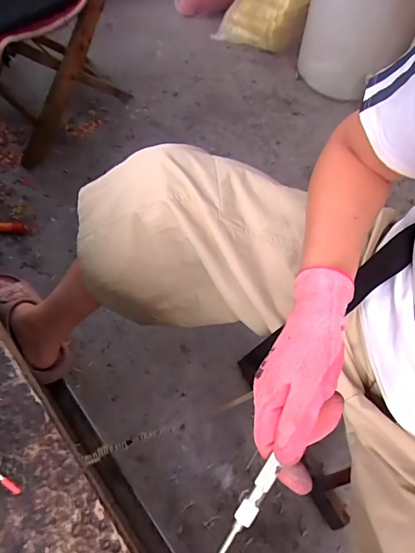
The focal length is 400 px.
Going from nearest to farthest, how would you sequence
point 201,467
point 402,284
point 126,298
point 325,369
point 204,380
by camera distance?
point 325,369 < point 402,284 < point 126,298 < point 201,467 < point 204,380

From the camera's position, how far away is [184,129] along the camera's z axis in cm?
121.0

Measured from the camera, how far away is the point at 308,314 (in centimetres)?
31.4

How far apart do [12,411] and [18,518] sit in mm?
80

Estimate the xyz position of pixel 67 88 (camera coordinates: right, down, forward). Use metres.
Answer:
(-0.367, -0.494, 1.032)

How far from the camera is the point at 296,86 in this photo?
1.35 metres

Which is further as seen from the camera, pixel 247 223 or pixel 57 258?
pixel 57 258

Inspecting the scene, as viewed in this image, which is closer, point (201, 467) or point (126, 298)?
point (126, 298)

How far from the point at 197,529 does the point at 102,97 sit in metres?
1.13

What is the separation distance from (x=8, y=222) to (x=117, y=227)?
2.087 feet

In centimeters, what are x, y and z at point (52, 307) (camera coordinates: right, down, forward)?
(-25.1, 4.9, 65.3)

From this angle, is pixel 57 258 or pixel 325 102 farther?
pixel 325 102

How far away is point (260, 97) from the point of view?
127.7 centimetres

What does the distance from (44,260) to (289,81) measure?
0.98 metres

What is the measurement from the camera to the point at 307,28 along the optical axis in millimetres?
1195

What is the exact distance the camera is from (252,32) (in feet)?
4.33

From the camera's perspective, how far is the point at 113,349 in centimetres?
92.5

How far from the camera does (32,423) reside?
1.121 ft

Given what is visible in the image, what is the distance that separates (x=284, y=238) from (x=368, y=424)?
0.742 ft

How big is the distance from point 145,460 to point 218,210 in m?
0.57

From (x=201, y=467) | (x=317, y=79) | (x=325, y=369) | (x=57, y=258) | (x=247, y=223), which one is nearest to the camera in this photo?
(x=325, y=369)

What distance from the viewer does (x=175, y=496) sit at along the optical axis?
2.609 ft

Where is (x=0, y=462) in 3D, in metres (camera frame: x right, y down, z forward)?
(-0.166, 0.149, 0.328)
